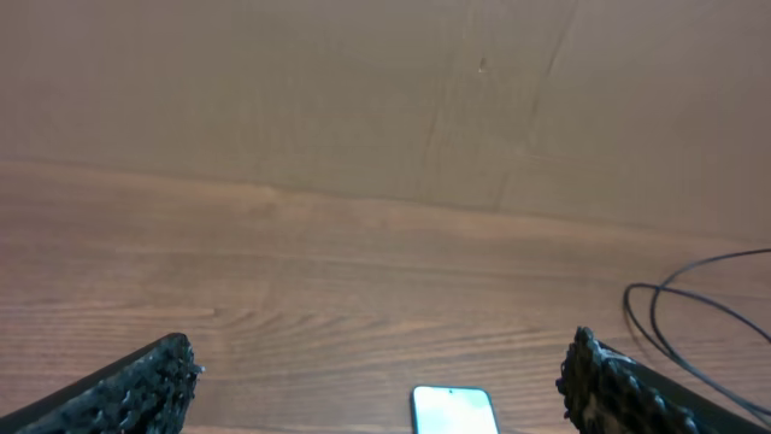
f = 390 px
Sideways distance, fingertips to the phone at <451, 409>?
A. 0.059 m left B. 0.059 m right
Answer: B
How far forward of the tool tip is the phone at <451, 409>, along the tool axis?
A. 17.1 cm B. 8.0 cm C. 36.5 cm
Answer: A
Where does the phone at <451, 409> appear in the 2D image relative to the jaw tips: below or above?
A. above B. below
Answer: B
